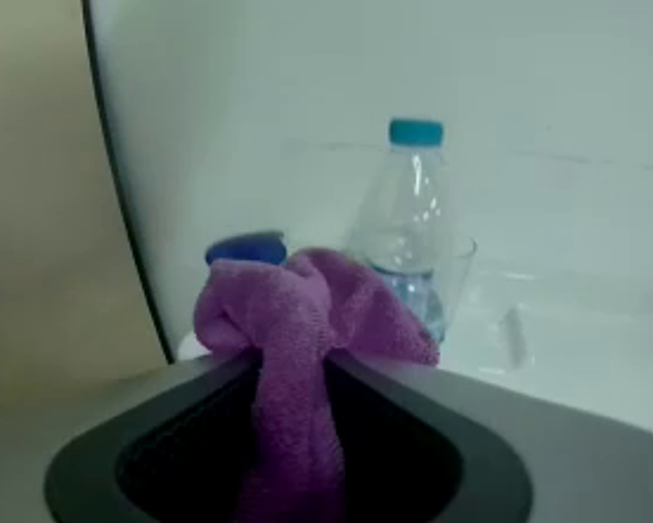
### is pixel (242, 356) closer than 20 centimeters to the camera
Yes.

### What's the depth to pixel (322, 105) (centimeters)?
40.1 centimeters from the camera.

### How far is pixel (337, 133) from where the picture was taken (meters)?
Close to 0.409 meters.

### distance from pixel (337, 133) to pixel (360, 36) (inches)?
roughly 4.7 inches

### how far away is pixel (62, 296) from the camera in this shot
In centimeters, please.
It's roughly 48.4 centimeters from the lens.

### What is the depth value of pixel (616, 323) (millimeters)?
Looks like 360 millimeters.

